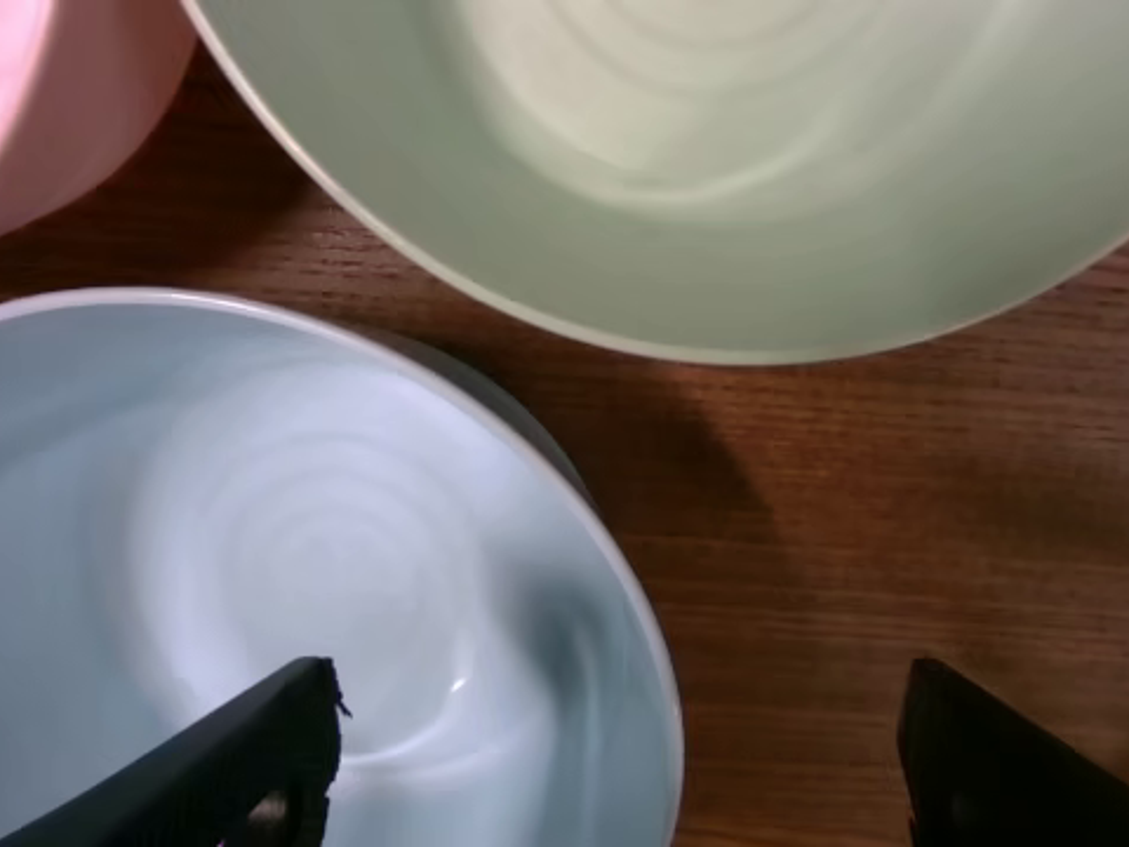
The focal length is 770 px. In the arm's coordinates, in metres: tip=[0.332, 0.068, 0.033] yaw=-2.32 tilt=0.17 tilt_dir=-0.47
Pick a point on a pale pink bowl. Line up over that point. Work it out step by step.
Pale pink bowl: at (24, 85)
Going straight down, the gripper lands at: (622, 646)
Error right in the picture ~ -0.060 m
Error up in the picture ~ 0.070 m
Picture right, in the arm's axes = (cos(yaw), sin(yaw)) = (cos(-2.32), sin(-2.32)) = (-0.681, -0.732)
Picture up, in the arm's axes = (-sin(yaw), cos(yaw)) = (0.732, -0.681)
Move = error right * picture right + error up * picture up = -0.060 * (-0.681, -0.732) + 0.070 * (0.732, -0.681) = (0.092, -0.004) m
Goal = tip + move = (0.332, 0.068) + (0.092, -0.004) = (0.424, 0.064) m
Distance to move = sqrt(0.092**2 + (-0.004)**2) = 0.092 m
Lined up before moving (within 0.02 m)? 0.092 >= 0.02, so no
